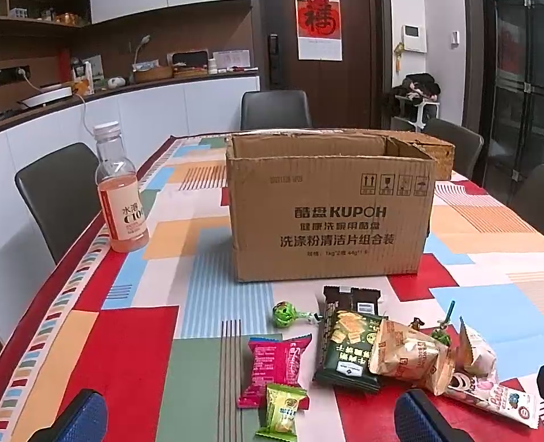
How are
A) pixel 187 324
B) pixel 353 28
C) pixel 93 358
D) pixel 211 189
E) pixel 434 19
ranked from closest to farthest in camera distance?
1. pixel 93 358
2. pixel 187 324
3. pixel 211 189
4. pixel 434 19
5. pixel 353 28

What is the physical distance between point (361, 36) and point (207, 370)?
2740mm

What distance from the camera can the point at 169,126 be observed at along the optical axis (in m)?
2.119

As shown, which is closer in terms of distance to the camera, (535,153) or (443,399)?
(443,399)

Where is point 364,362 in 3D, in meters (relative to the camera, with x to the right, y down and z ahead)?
(0.077, 0.112, 0.261)

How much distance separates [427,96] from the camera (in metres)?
2.179

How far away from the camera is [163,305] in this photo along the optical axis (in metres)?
0.377

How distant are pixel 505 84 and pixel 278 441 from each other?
216.5 centimetres

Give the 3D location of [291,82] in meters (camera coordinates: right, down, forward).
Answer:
(0.159, -1.061, 2.517)

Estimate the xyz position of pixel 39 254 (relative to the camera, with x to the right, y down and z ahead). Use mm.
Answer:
(-854, 84, 1085)

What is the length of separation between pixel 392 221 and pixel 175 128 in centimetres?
198.8

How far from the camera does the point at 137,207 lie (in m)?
0.492

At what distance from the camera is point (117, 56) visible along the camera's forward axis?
2118 millimetres

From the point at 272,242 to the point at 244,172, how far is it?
86 mm

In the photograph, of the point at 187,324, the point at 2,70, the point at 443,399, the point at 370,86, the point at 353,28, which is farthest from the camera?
the point at 370,86

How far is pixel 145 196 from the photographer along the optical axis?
706mm

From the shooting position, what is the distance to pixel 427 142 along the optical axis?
0.774 m

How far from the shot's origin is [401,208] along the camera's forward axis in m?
0.376

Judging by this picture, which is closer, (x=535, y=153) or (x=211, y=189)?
(x=211, y=189)

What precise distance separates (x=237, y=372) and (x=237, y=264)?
137mm

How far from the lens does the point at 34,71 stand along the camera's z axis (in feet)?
5.341

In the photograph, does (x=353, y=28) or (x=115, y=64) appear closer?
(x=115, y=64)

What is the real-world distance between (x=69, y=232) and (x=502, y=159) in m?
2.147
